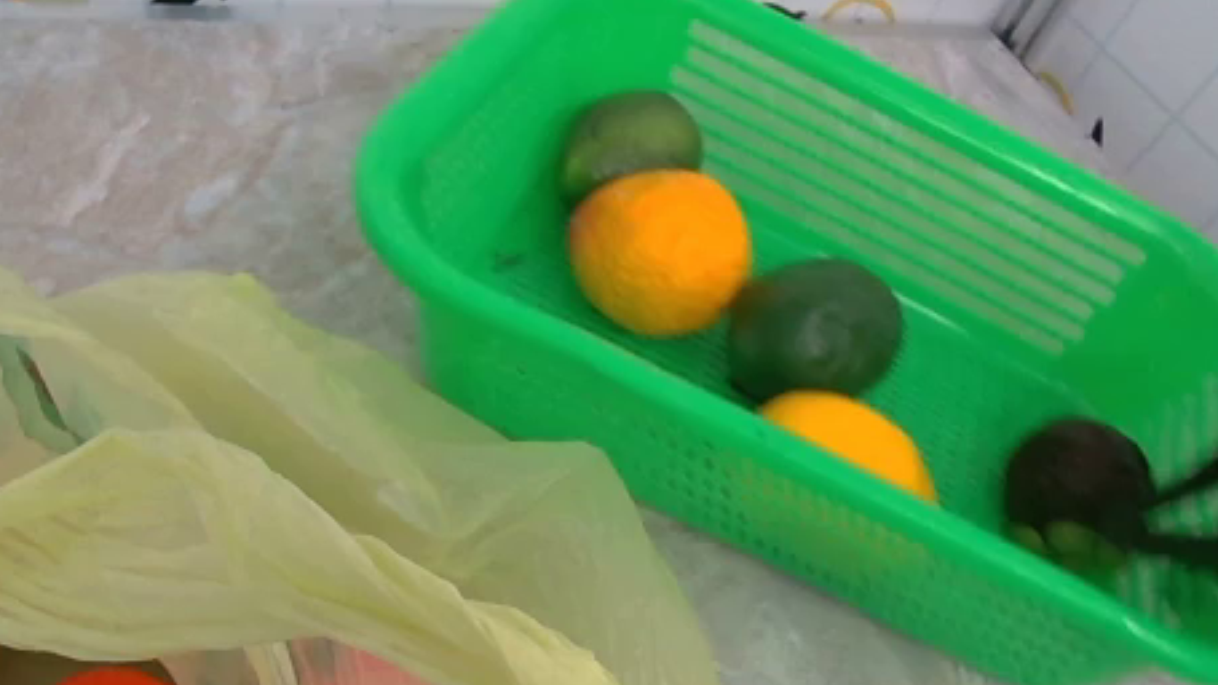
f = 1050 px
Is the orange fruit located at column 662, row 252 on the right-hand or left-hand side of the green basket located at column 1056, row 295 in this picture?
left
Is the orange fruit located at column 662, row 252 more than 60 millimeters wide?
Yes
